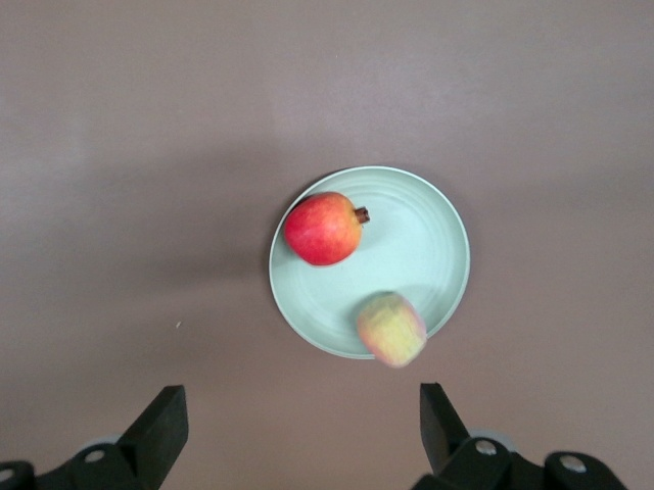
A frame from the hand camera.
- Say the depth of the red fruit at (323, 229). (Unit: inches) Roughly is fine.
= 16
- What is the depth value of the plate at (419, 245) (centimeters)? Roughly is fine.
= 46
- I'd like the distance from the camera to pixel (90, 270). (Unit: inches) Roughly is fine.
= 18
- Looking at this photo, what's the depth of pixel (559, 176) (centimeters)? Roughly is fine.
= 45
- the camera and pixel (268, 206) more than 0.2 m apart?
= yes
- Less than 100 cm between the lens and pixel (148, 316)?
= yes
